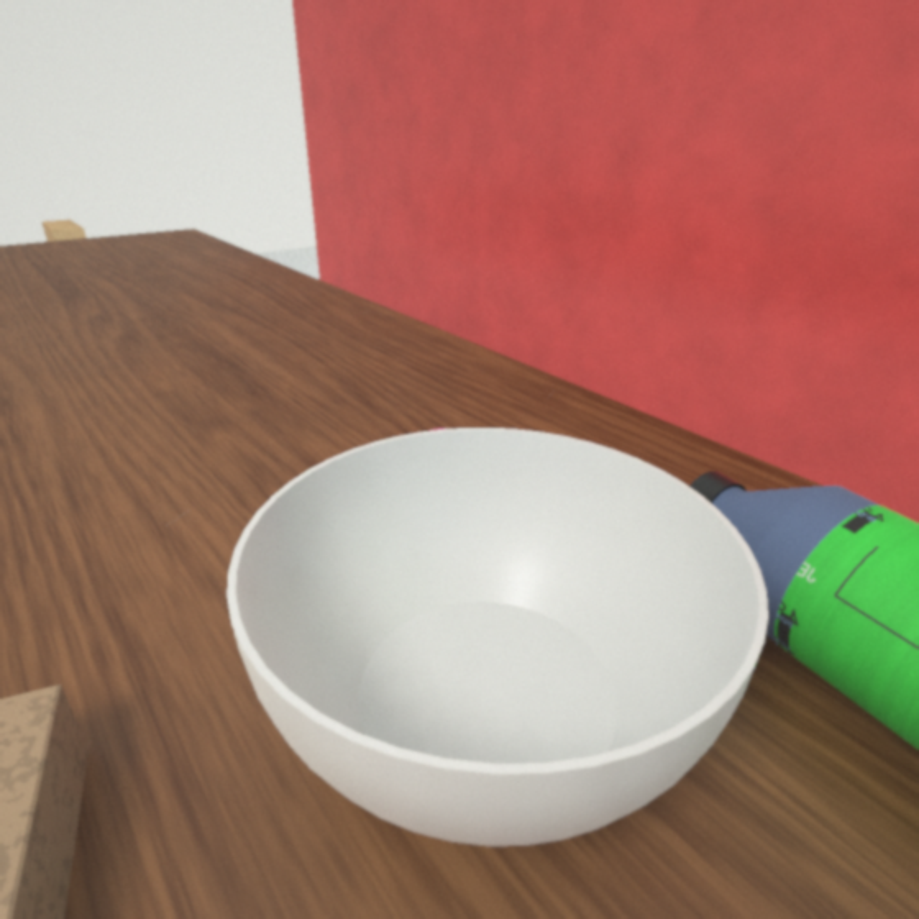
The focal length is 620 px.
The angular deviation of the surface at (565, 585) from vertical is 40 deg.
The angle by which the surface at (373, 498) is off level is 77 deg.
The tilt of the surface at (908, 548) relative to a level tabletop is 14 deg.
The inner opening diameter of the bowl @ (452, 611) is 6.2 inches.
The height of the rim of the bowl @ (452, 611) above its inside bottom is 2.7 inches.
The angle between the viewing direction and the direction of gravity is 61 deg.
